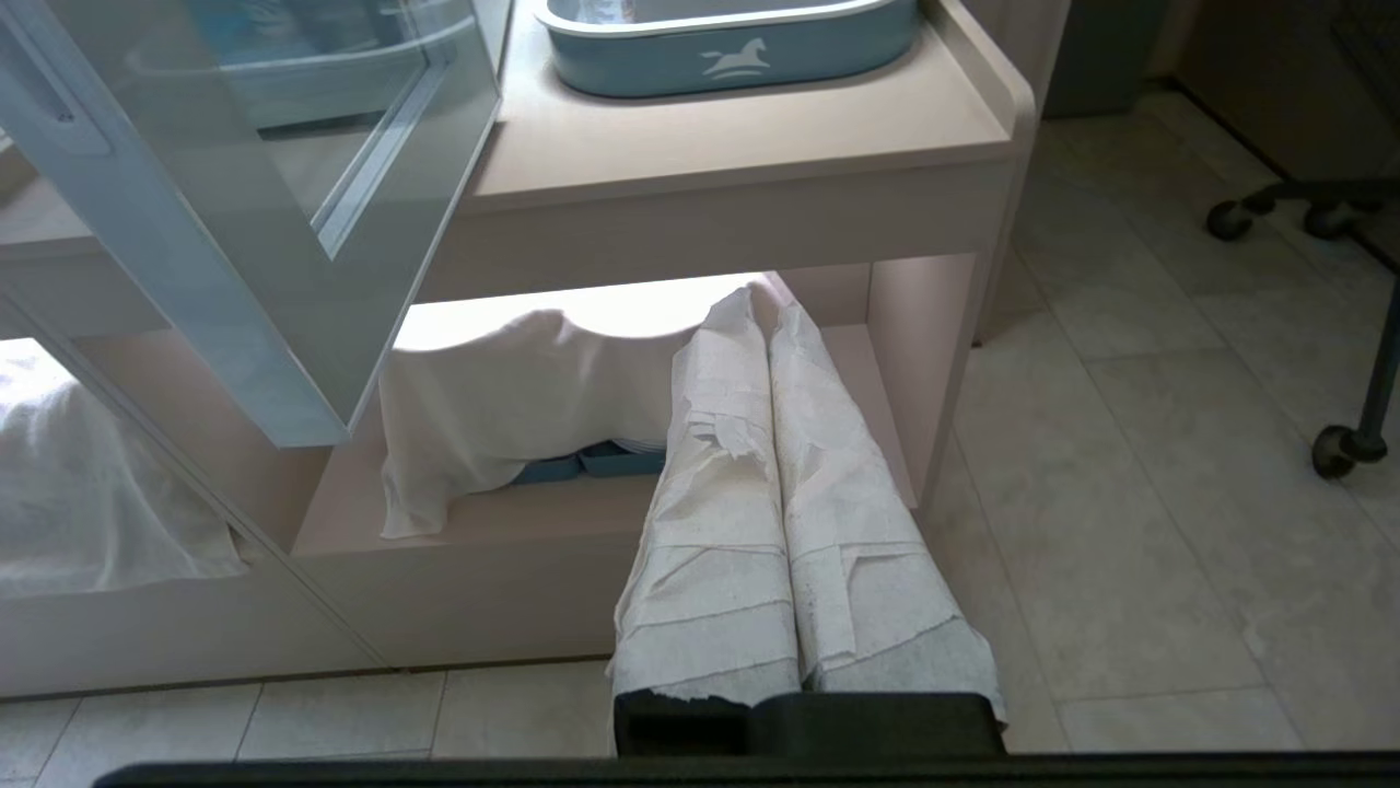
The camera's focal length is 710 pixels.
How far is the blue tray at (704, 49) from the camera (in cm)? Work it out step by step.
Actual span ≈ 31.0 cm
Endpoints: (551, 49), (908, 49)
Span in pixels = 908 - 551 = 357 px
Distance = focal length * actual span / span in pixels = 710 * 31.0 / 357 = 61.7 cm
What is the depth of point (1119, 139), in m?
2.005
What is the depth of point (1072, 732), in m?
1.054
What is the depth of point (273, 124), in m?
0.305
